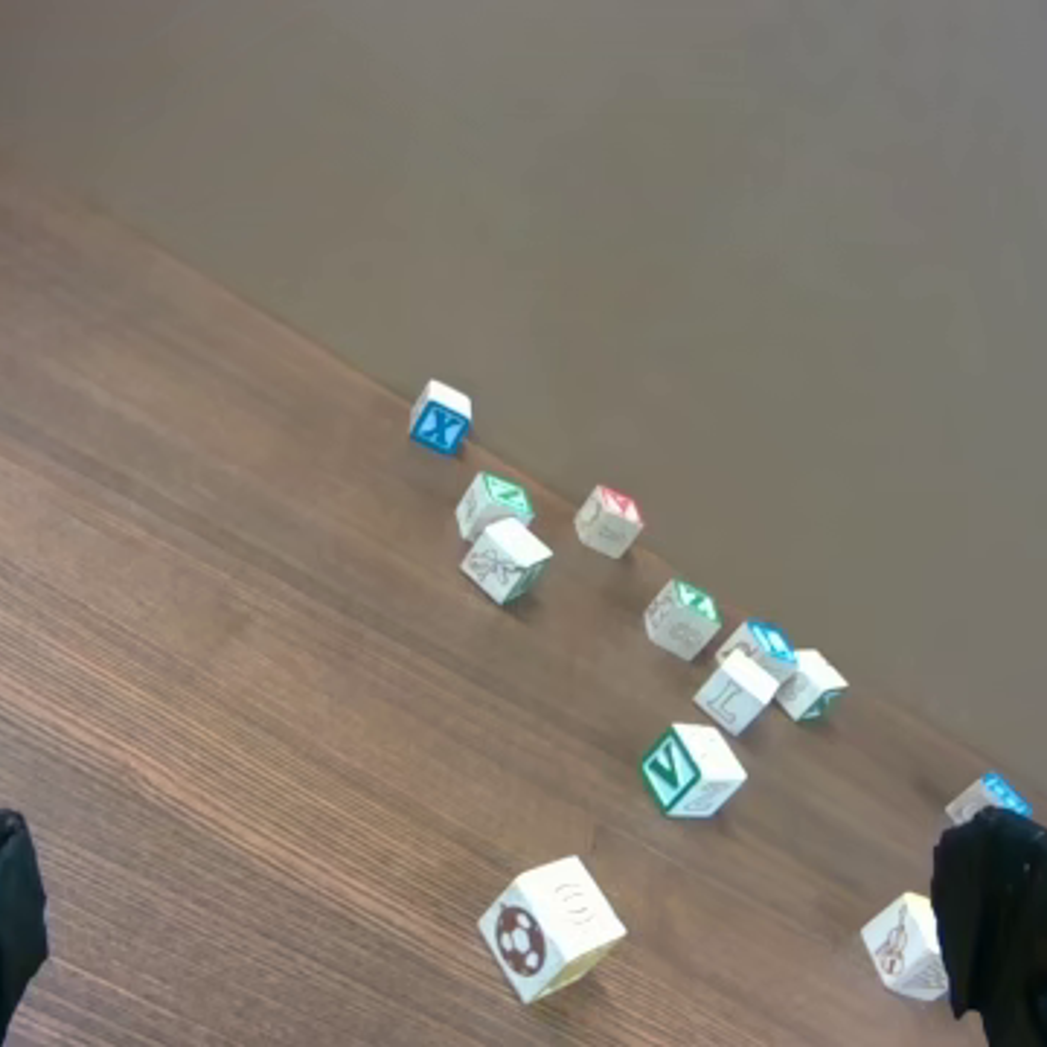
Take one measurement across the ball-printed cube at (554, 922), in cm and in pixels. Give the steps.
Real size: about 4.1 cm
Endpoints: (494, 960), (603, 893)
Apparent size = sqrt((603 - 494)^2 + (960 - 893)^2) = 128 px
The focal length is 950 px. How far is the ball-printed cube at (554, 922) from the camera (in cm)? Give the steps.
Distance = focal length * real size / apparent size = 950 * 4.1 / 128 = 30.4 cm
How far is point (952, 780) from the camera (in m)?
0.610
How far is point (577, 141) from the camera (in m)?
0.540
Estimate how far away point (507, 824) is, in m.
0.359
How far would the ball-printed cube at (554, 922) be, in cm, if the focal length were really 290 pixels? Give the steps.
Distance = focal length * real size / apparent size = 290 * 4.1 / 128 = 9.3 cm
